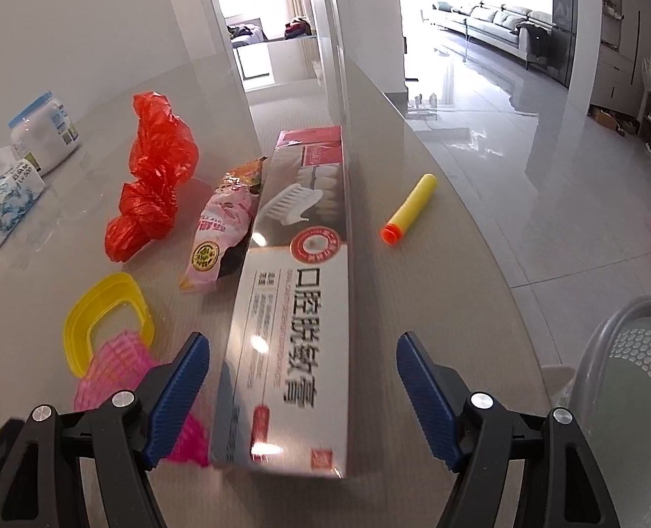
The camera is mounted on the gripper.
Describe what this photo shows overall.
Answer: Two dark gripper fingers with blue pads reach over a table holding a long box with Chinese text and a drawing of teeth, surrounded by small items such as a crumpled red bag, a pink wrapper and a yellow tube-shaped piece with an orange tip. Beyond the table, a shiny tiled floor leads to a bright area with a light-coloured sofa.
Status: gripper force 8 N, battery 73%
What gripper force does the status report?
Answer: 8 N
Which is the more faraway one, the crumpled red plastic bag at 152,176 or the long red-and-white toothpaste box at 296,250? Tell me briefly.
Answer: That's the crumpled red plastic bag.
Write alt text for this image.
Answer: A robot gripper hovers over a long printed box and assorted small items on a household table.
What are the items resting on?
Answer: They are on a glossy, beige-grey tabletop with a curved edge.
